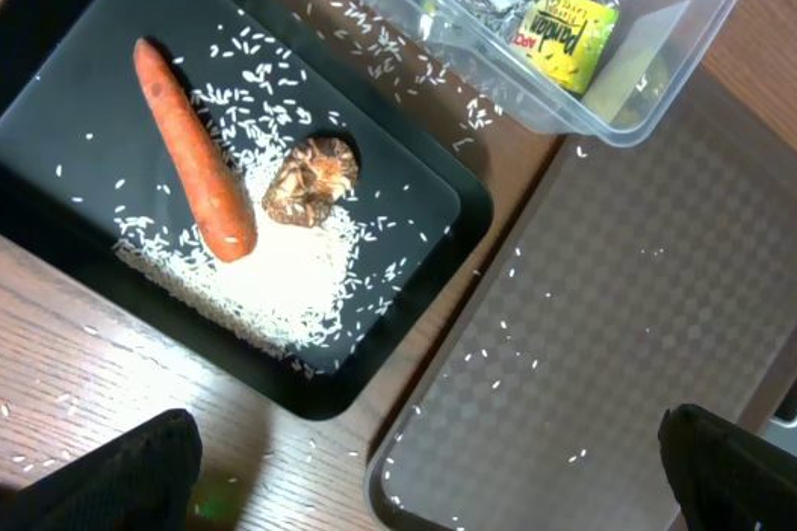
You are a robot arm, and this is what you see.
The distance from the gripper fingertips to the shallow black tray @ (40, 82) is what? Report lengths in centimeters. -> 31.8 cm
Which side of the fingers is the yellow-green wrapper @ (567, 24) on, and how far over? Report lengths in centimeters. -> right 9.0 cm
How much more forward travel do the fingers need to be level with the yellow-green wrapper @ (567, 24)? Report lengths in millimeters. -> 289 mm
